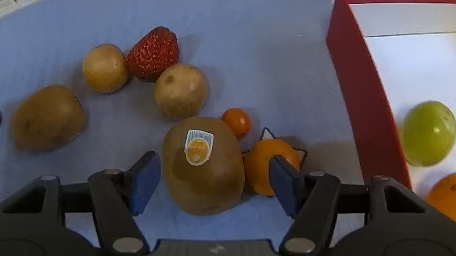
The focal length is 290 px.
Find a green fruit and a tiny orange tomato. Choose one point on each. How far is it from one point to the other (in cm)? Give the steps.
Green fruit: pixel (429, 133), depth ≈ 16.2 cm
Tiny orange tomato: pixel (237, 121), depth ≈ 21.2 cm
Gap in the image plane ≈ 13.3 cm
Depth gap = 21.2 - 16.2 = 5.0 cm
Distance = √(gap in the image plane² + depth gap²) = √(13.3² + 5.0²) = 14.2 cm
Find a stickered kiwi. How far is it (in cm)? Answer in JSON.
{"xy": [205, 166], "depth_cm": 16.8}
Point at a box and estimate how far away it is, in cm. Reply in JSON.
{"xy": [356, 86], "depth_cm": 19.8}
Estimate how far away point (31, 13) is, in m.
0.311
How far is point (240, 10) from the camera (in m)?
0.288
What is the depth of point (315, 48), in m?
0.259
